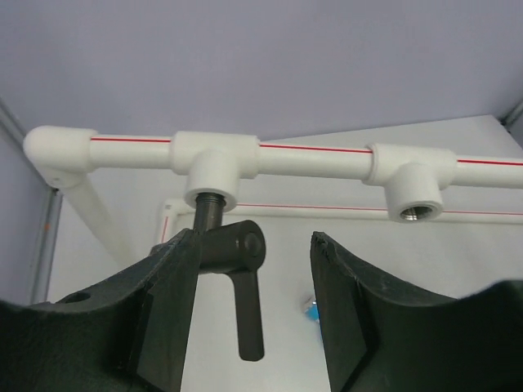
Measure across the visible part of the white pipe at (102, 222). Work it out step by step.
Physical span ≈ 2.2 cm
Edges: (91, 230), (110, 218)
Span in the image = √((110 - 91)² + (230 - 218)²) = 22 px
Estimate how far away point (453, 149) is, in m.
0.81
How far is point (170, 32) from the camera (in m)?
0.53
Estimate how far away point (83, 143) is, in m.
0.23
